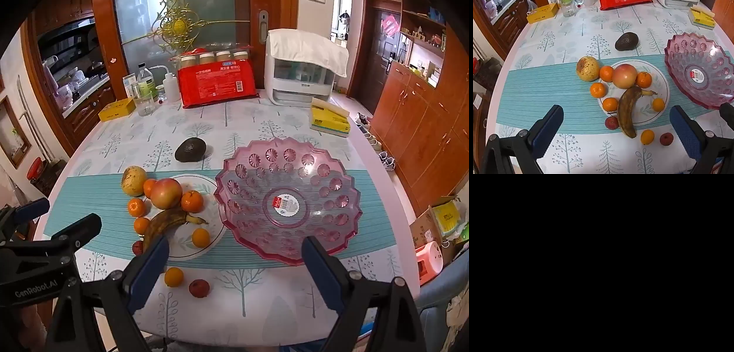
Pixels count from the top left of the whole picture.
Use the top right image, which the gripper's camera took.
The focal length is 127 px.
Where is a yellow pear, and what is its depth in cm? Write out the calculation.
Pixel: (587, 68)
Opposite edges: (588, 55), (588, 81)
Apparent size = 81 - 55 = 26 px
True size ≈ 7.0 cm
Depth = focal length × true size / apparent size = 127 × 7.0 / 26 = 34.2 cm
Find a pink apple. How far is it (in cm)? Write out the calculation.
Pixel: (624, 76)
Opposite edges: (622, 88), (627, 64)
Apparent size = √((627 - 622)² + (88 - 64)²) = 25 px
True size ≈ 6.4 cm
Depth = focal length × true size / apparent size = 127 × 6.4 / 25 = 32.5 cm
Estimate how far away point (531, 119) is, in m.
0.296
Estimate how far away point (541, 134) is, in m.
0.069
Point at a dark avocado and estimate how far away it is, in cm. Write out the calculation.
Pixel: (626, 41)
Opposite edges: (615, 42), (638, 40)
Apparent size = √((638 - 615)² + (42 - 40)²) = 23 px
True size ≈ 7.8 cm
Depth = focal length × true size / apparent size = 127 × 7.8 / 23 = 43.1 cm
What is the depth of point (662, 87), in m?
0.344
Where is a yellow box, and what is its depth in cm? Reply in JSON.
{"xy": [542, 12], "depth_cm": 57.3}
